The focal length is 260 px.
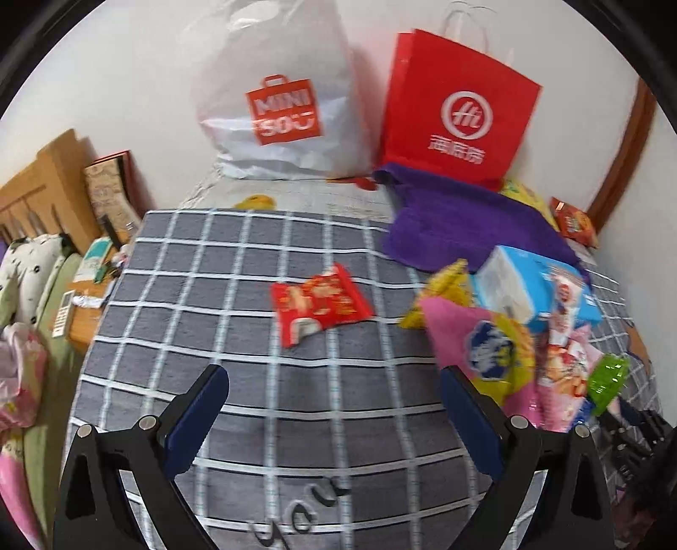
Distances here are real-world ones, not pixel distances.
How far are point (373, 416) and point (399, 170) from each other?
1.167ft

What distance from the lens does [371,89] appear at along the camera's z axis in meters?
0.355

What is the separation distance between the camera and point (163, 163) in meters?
0.462

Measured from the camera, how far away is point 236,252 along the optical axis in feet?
0.781

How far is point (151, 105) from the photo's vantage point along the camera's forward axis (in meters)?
0.340

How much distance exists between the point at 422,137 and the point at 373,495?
0.443 meters

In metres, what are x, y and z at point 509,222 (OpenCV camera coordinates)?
(0.317, -0.127, 0.378)

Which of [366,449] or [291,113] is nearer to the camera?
[366,449]

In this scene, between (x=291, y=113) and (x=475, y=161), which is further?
(x=475, y=161)

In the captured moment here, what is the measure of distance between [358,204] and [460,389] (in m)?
0.295

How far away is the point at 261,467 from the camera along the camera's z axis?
12.4cm

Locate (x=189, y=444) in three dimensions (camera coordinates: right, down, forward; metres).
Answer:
(-0.048, 0.050, 0.067)

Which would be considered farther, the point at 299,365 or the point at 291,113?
the point at 291,113

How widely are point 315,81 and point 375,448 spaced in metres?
0.378

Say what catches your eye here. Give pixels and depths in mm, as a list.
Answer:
- shiny red packet (317, 305): 189 mm
- crinkly white plastic bag (279, 93): 258 mm

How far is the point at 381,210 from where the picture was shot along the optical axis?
0.336 metres

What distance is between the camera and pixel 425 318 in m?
0.173

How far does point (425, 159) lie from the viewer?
36.9cm
